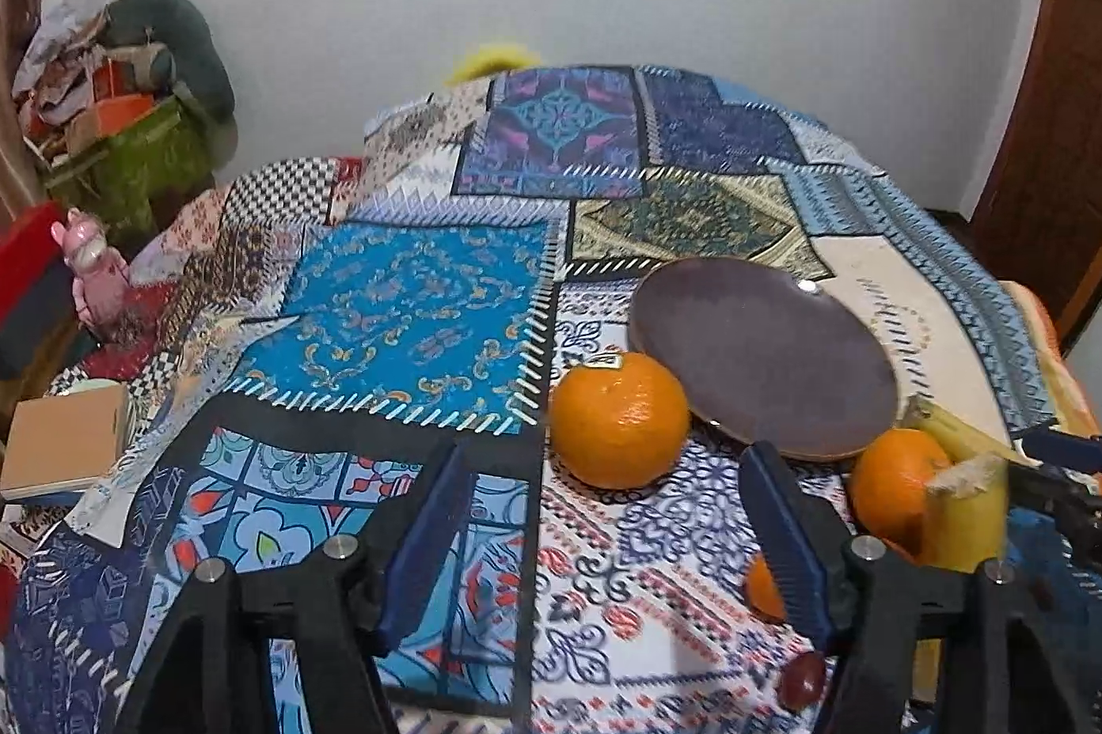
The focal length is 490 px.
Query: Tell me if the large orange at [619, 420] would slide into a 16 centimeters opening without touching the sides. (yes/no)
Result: yes
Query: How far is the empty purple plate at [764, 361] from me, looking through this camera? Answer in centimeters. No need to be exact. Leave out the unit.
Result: 31
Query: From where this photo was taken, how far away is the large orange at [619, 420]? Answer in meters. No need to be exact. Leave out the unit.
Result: 0.21
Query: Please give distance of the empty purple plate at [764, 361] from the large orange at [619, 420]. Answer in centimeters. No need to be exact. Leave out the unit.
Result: 14
